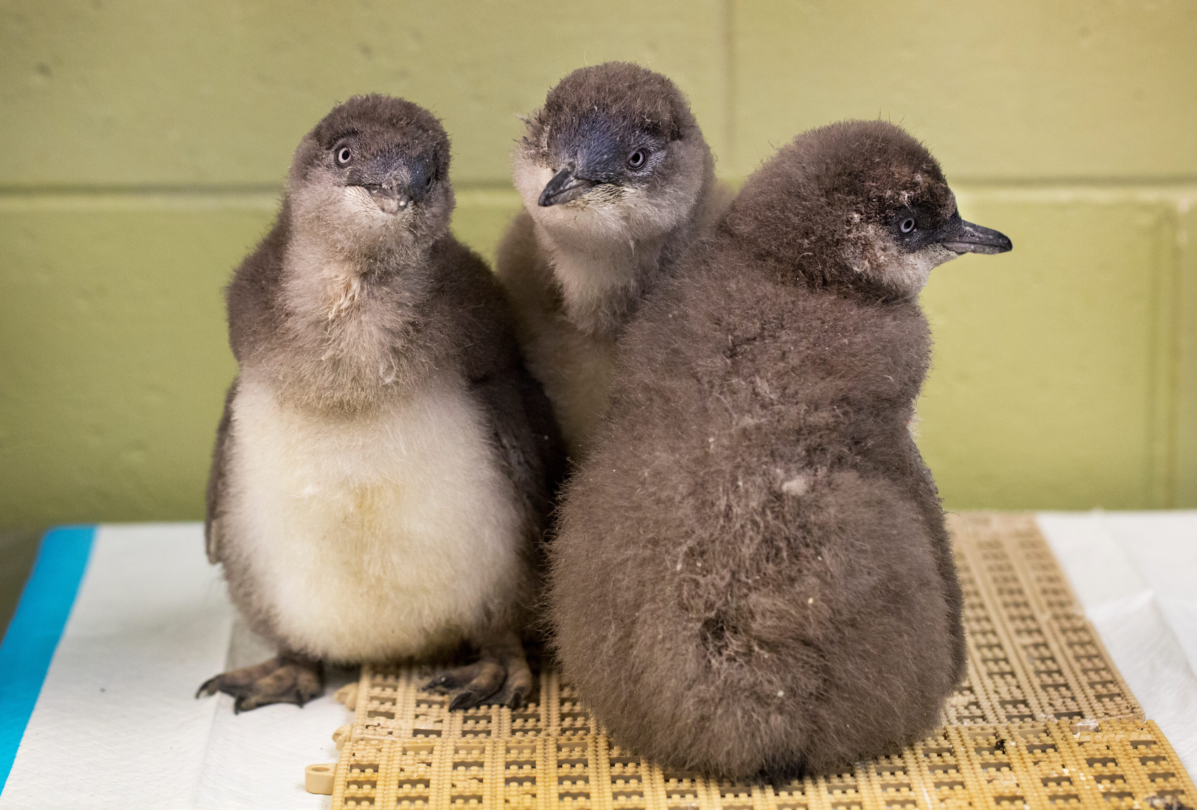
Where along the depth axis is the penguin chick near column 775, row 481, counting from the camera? About 58.2 cm.
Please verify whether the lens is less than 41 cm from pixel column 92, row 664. No.
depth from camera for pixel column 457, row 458 About 66.7 cm.
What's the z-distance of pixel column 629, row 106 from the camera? About 64.4 cm.
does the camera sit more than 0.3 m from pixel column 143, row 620 Yes.
